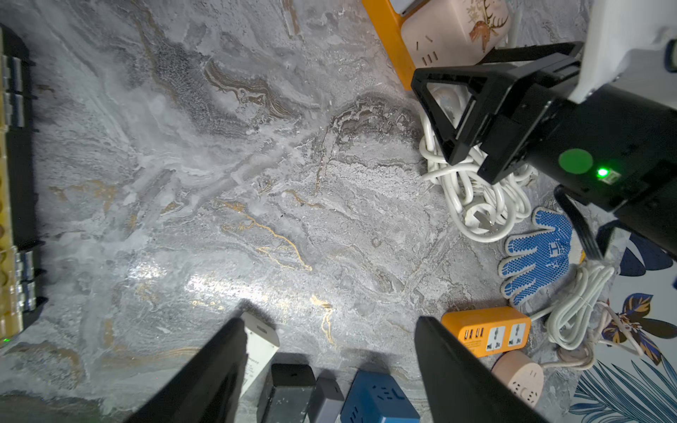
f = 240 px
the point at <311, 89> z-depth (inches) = 9
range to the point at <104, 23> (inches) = 7
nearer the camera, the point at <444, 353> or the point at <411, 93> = point at <444, 353>
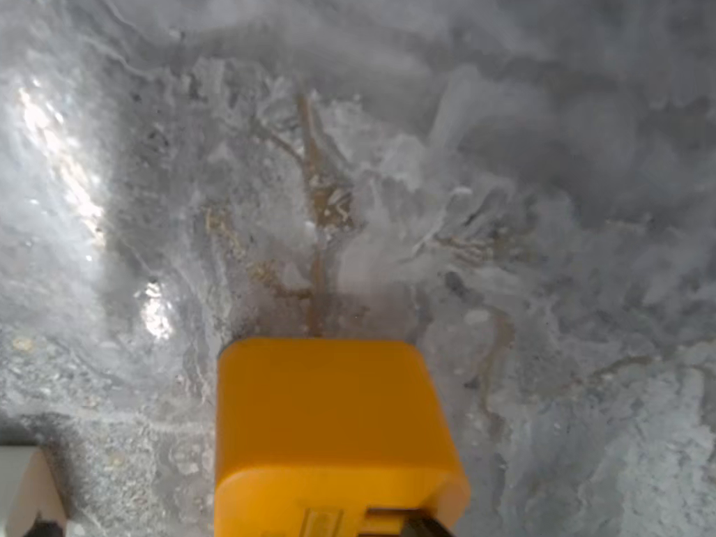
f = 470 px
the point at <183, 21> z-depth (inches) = 3
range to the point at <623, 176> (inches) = 4
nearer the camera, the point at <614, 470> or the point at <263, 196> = point at <263, 196>
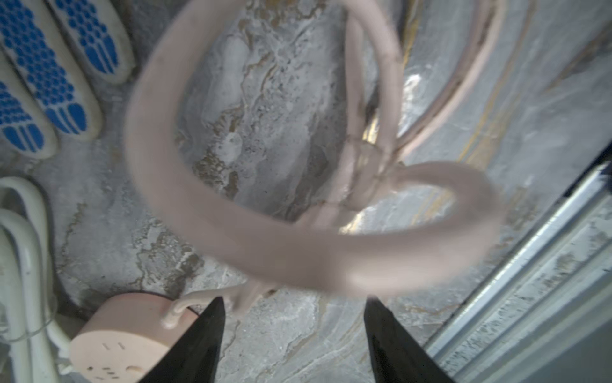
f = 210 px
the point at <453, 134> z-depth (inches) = 4
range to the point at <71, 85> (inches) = 4
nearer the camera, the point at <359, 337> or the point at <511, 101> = point at <511, 101>
